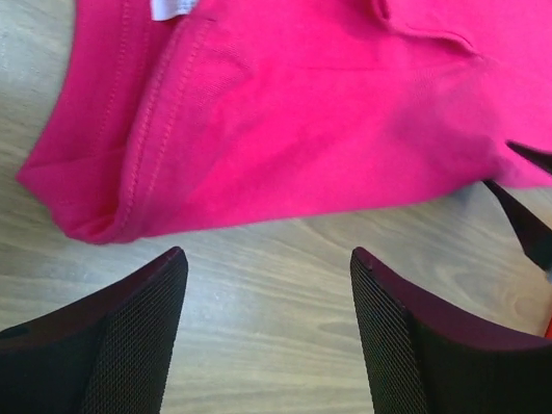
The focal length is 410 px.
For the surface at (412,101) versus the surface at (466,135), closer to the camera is the surface at (412,101).
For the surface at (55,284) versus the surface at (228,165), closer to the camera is the surface at (55,284).
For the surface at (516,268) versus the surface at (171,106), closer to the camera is the surface at (171,106).
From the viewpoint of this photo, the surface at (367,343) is 4.9in away.
